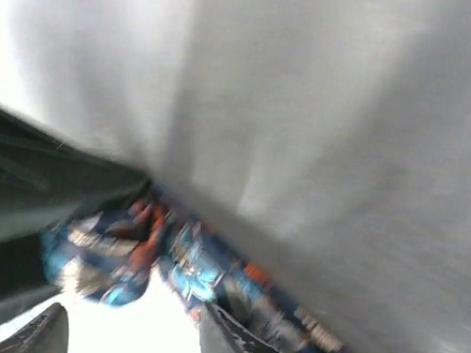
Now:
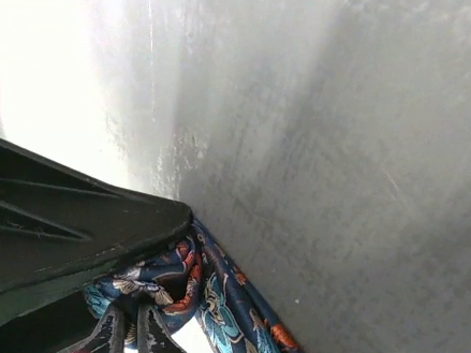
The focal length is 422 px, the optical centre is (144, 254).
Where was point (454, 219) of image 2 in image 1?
[245, 120]
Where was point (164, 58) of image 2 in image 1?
[58, 53]
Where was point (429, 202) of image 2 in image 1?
[232, 113]
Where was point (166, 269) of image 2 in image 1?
moved
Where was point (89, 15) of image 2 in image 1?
out of view
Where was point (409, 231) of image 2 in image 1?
[227, 136]
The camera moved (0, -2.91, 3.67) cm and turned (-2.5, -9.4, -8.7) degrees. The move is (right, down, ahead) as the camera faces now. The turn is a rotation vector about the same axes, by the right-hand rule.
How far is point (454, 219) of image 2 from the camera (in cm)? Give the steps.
Same point in image 1: (245, 120)
Lens distortion: small
Corrected for the turn = (245, 120) rotated by (2.5, 9.4, 8.7) degrees = (346, 114)
Disparity in x = 346 - 454 = -108 px
Pixels from centre = 346 - 144 = 202 px
Depth = (focal length * move right - pixels from centre * move ahead) / disparity = (422 * 0 - 202 * 3.67) / (-108) = (0 - 741.34) / (-108) = -741.34 / (-108) = 6.9 cm
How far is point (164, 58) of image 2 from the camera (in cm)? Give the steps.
Same point in image 1: (58, 53)
Lens distortion: small
Corrected for the turn = (58, 53) rotated by (2.5, 9.4, 8.7) degrees = (160, 27)
Disparity in y = 27 - 58 = -31 px
Pixels from centre = 27 - 254 = -227 px
Depth = (focal length * move down - pixels from centre * move ahead) / disparity = (422 * (-2.91) - (-227) * 3.67) / (-31) = (-1228.02 - (-833.09)) / (-31) = -394.93 / (-31) = 12.7 cm
